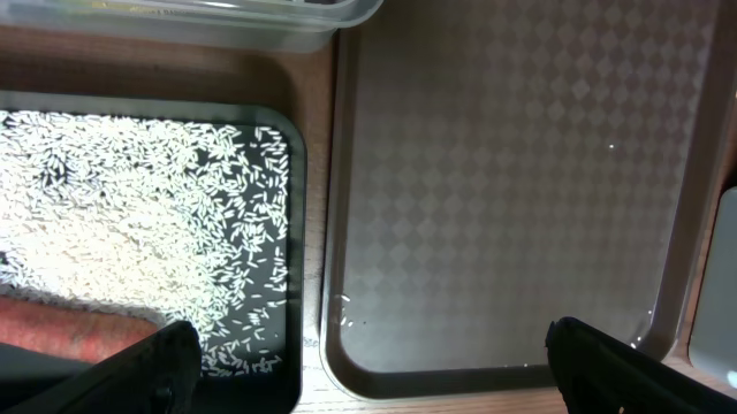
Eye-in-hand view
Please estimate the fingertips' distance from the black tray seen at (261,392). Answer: approx. 19.1 centimetres
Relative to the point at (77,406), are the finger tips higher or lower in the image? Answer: higher
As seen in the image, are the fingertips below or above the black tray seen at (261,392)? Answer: above
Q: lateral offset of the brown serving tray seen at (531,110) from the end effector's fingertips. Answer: right 11.3 centimetres
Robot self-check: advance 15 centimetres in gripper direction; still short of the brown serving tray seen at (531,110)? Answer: yes
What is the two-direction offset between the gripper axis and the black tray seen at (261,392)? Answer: left 7.2 centimetres, down 14.8 centimetres
